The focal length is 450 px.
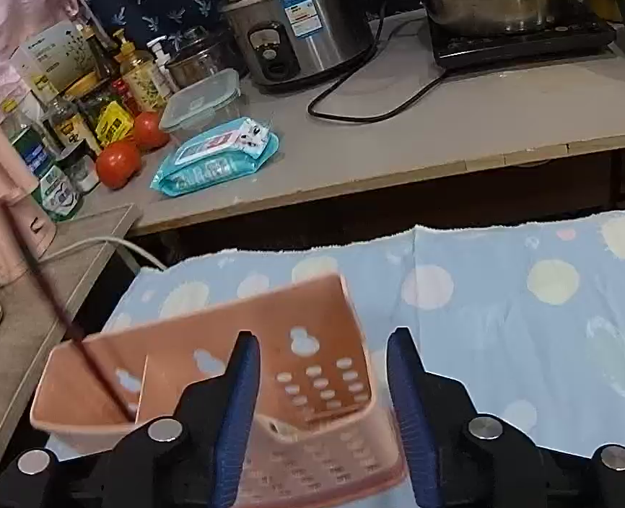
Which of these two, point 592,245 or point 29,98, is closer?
point 592,245

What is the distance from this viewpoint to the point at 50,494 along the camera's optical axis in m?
0.06

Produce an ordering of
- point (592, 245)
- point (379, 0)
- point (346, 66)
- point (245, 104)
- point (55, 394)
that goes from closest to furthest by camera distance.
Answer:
point (55, 394), point (592, 245), point (346, 66), point (245, 104), point (379, 0)

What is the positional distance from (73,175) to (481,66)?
73.6 centimetres

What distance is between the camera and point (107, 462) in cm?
7.4

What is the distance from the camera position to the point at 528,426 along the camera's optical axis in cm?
25.1

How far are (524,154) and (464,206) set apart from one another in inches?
5.01

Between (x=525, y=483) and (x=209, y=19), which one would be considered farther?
(x=209, y=19)

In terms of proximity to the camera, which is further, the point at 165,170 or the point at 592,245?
the point at 165,170

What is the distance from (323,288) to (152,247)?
472 mm

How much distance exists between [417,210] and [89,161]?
0.63 meters

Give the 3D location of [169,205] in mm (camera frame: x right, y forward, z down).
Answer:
(-202, 611, -68)

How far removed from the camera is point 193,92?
76.9 cm

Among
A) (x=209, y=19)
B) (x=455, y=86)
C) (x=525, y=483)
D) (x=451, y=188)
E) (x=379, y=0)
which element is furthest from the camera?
(x=209, y=19)

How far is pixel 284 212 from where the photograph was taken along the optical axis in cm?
54.7

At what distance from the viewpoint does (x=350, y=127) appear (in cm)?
57.9

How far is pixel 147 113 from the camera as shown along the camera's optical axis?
0.79 meters

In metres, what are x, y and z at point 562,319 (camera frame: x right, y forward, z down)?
(0.187, 0.296, 0.051)

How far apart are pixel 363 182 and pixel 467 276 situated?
174mm

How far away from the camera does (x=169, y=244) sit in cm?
61.6

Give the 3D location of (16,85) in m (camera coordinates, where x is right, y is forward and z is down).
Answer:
(-0.696, 0.826, -0.384)

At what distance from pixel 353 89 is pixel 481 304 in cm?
45.8

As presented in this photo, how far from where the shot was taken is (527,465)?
0.214ft
